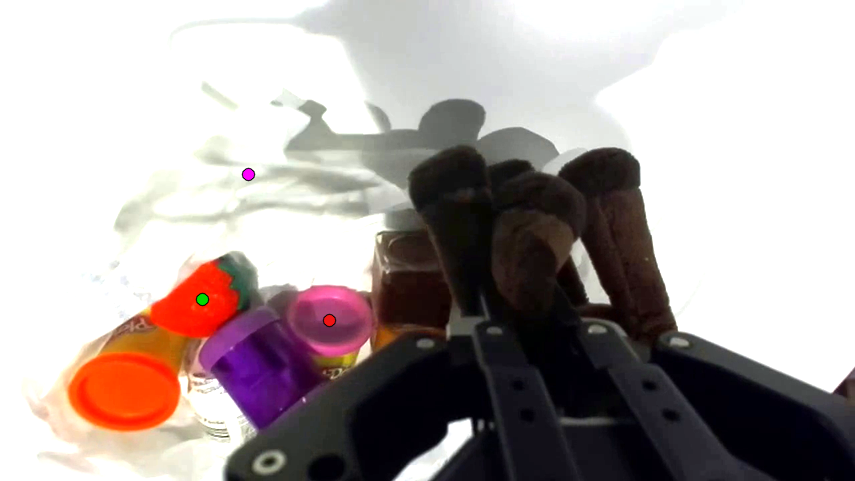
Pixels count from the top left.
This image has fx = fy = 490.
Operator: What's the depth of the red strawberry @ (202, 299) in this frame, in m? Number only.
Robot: 0.260
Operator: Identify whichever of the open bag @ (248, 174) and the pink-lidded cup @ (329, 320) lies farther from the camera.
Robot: pink-lidded cup
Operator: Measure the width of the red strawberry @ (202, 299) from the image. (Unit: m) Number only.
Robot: 0.031
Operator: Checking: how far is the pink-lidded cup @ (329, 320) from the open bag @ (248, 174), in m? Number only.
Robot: 0.098
